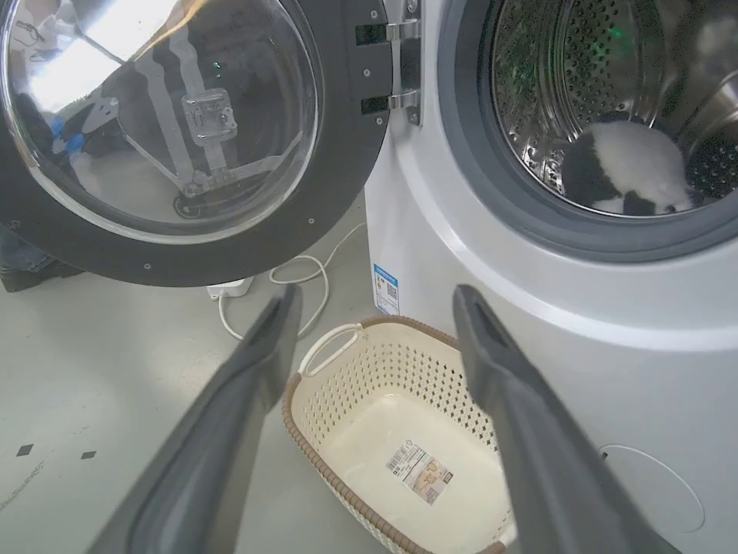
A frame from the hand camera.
[request] distance the door at <339, 153> and pixel <659, 242>
[reply] approx 13.2 inches
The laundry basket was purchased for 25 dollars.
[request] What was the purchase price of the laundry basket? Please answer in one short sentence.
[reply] The laundry basket cost 25 dollars.
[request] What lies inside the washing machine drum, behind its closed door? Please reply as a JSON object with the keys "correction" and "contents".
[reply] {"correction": "The door is open, not closed.", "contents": "a black and white item that appears soft"}
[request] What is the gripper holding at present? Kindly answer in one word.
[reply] Nothing
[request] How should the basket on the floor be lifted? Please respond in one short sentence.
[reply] It should be grasped securely by its handles or rim and kept level.
